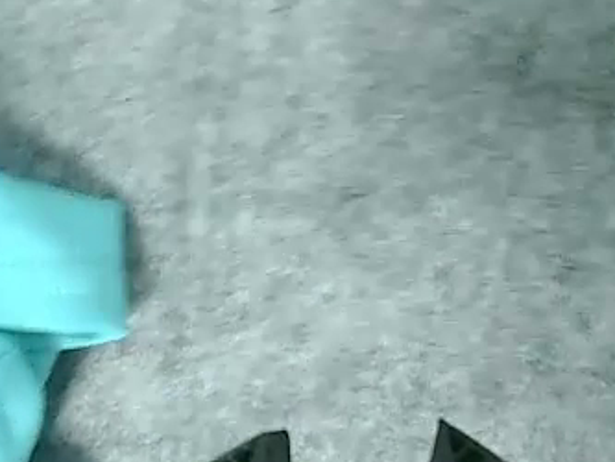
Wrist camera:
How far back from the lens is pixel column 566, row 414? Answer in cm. around 22.2 centimetres
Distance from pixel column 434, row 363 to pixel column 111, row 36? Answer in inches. around 4.6 inches
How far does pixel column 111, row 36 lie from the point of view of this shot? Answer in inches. around 8.3 inches
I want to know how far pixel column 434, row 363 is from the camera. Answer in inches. around 8.7 inches
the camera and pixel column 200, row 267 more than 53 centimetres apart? no
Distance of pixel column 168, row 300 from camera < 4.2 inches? no
